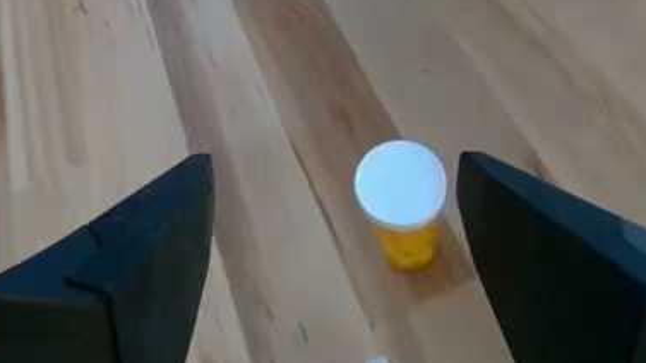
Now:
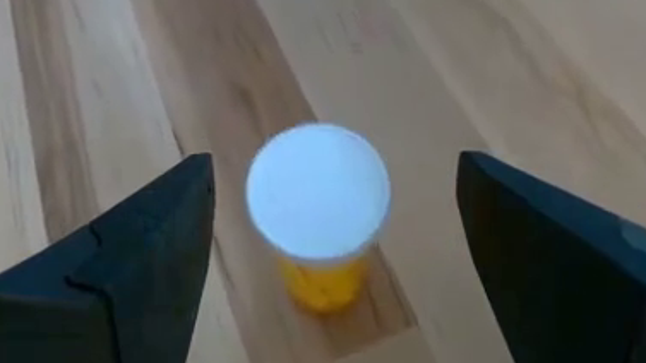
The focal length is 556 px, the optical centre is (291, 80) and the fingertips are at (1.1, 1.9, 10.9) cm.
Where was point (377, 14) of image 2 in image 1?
[442, 45]
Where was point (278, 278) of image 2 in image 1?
[377, 244]
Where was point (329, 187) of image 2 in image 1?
[409, 182]
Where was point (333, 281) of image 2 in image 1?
[413, 246]
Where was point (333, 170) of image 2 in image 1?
[411, 171]
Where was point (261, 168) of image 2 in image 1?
[362, 170]
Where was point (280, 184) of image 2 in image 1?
[376, 180]
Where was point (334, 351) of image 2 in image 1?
[417, 298]
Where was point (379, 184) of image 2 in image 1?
[440, 179]
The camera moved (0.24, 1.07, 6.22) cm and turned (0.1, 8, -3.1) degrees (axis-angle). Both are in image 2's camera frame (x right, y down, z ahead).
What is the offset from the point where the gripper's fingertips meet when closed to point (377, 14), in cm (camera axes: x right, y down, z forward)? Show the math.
Same point in image 1: (442, 45)
Lens distortion: small
With the camera's turn undone = (442, 45) rotated by (-0.1, -8, 3.1) degrees = (363, 53)
Disparity in y = 53 − 14 = 39 px
Pixels from centre = 53 − 80 = -27 px
Depth = (focal length × move down − pixels from centre × move ahead) ÷ disparity = (556 × 1.07 − (-27) × 6.22) ÷ 39 = (594.92 − (-167.94)) ÷ 39 = 762.86 ÷ 39 = 19.6 cm
Right of the camera = (x − centre x) × depth ÷ focal length = (377 − 291) × 19.6 ÷ 556 = 3.0 cm
Down from the camera = (y − centre y) × depth ÷ focal length = (14 − 80) × 19.6 ÷ 556 = -2.3 cm
From the fingertips = (right, down, depth) − fingertips = (3.0, -2.3, 19.6) − (1.1, 1.9, 10.9) = (1.9, -4.2, 8.7) cm
Between the fingers? no
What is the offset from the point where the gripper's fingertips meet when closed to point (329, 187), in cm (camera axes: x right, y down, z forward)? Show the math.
Same point in image 1: (409, 182)
Lens distortion: small
With the camera's turn undone = (409, 182) rotated by (-0.1, -8, 3.1) degrees = (324, 185)
Disparity in x = 324 − 329 = -5 px, too small to triangulate
Depth ≈ 9.9 cm
Right of the camera = (x − centre x) × depth ÷ focal length = (329 − 291) × 9.9 ÷ 556 = 0.7 cm
Down from the camera = (y − centre y) × depth ÷ focal length = (187 − 80) × 9.9 ÷ 556 = 1.9 cm
From the fingertips = (right, down, depth) − fingertips = (0.7, 1.9, 9.9) − (1.1, 1.9, 10.9) = (-0.4, 0.0, -1.0) cm
Between the fingers? yes
